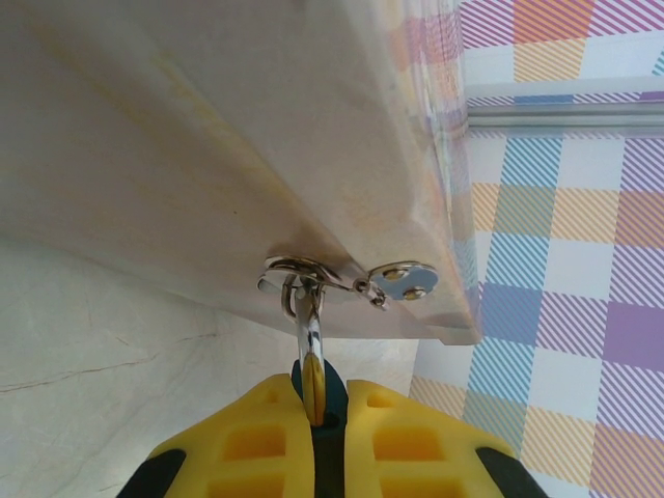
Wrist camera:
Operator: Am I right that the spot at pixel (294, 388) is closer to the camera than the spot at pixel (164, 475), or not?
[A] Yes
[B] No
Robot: B
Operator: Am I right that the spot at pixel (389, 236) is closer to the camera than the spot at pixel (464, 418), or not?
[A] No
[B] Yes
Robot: B
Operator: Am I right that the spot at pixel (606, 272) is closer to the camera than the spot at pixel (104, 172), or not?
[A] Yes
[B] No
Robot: B
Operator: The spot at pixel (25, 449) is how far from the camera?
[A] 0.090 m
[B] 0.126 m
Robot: B
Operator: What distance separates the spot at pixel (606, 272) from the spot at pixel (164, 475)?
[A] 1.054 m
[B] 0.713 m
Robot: B
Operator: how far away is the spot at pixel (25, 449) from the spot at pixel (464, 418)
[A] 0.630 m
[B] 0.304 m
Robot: A
